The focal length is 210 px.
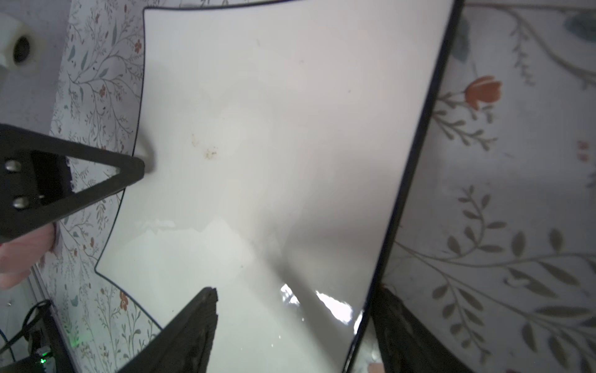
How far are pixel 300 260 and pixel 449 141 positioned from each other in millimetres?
87

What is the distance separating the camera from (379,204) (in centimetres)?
9.5

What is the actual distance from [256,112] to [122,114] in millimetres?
212

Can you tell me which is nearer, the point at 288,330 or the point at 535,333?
the point at 535,333

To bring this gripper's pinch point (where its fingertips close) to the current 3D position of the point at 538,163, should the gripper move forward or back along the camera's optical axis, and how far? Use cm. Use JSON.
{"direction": "back", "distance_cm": 1.9}

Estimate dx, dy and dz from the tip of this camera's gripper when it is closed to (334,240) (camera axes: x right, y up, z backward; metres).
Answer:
(0.020, 0.023, -0.010)

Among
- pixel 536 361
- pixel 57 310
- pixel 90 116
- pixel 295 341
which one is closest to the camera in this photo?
pixel 536 361

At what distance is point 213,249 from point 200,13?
0.145 m

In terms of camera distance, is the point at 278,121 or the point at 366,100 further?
the point at 278,121

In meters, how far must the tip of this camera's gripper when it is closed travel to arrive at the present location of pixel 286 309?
0.026

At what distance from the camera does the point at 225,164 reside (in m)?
0.133

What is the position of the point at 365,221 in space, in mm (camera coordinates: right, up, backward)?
(33, -18, -98)

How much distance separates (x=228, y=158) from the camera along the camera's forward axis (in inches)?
5.19

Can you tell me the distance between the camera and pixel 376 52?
0.088m

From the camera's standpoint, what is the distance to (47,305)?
1.049ft

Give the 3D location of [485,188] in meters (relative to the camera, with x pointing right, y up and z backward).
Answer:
(0.075, -0.003, -0.082)

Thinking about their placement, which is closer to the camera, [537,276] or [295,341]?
[537,276]

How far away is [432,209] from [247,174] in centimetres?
9.5

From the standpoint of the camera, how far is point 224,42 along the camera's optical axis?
129 millimetres

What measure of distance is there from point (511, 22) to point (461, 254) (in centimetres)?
8.7

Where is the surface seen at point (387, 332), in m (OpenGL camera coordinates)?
(0.036, -0.056, -0.082)

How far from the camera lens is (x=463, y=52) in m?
0.087

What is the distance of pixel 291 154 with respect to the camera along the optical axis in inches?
4.25

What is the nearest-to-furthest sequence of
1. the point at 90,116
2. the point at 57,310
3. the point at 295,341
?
the point at 295,341 < the point at 90,116 < the point at 57,310

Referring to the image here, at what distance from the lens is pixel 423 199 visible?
92mm

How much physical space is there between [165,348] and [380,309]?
7.8 centimetres

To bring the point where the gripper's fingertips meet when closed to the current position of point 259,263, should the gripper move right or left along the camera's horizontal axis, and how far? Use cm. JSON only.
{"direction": "left", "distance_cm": 2.0}
